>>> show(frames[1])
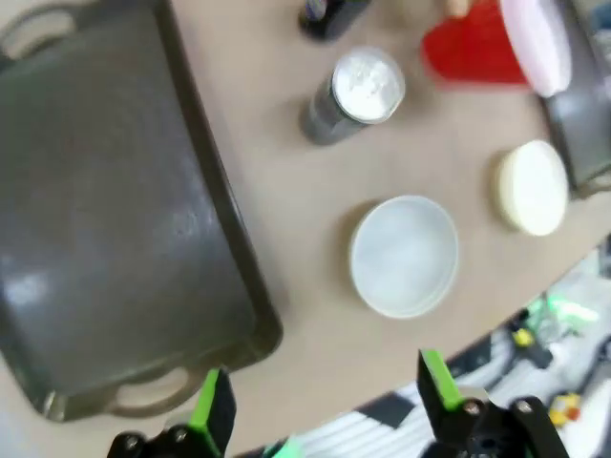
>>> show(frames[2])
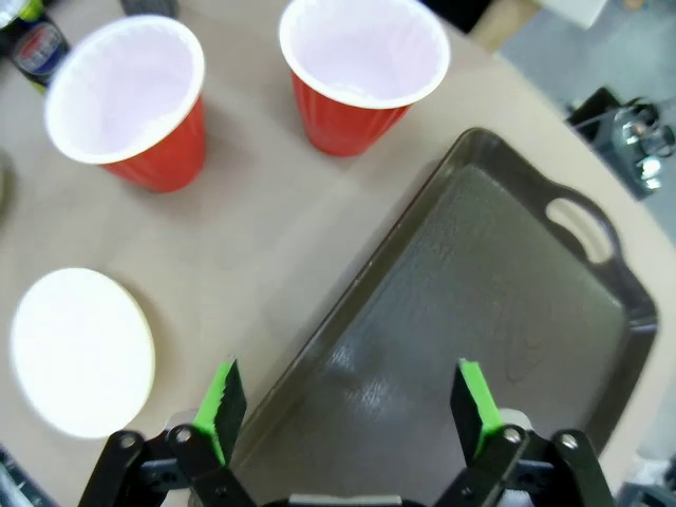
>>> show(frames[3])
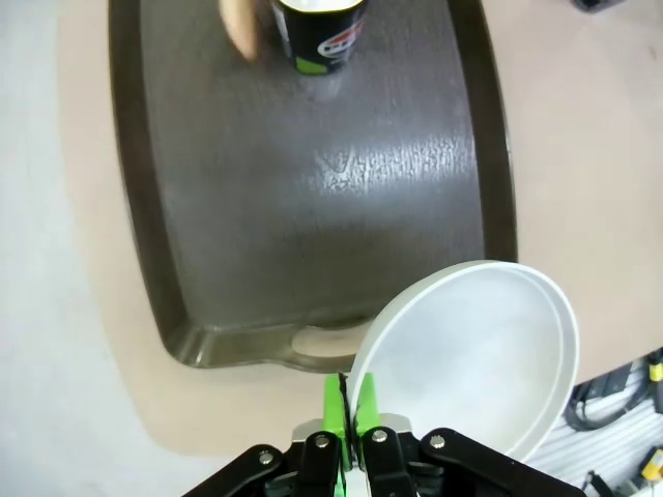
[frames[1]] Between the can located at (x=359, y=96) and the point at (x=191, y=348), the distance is 25 centimetres.
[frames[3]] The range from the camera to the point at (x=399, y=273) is 30 centimetres.
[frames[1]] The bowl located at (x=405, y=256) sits 34 centimetres from the camera.
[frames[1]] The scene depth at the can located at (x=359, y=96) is 21 centimetres.
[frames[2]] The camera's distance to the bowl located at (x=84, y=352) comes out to 21 centimetres.
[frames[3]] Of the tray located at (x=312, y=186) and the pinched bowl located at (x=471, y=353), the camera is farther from the tray.
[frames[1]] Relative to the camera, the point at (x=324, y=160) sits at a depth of 32 centimetres.
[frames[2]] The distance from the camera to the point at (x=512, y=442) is 9 centimetres.
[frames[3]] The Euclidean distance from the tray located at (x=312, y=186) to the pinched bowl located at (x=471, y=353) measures 16 centimetres.
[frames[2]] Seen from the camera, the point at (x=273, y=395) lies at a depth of 23 centimetres.
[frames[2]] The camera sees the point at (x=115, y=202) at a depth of 26 centimetres.
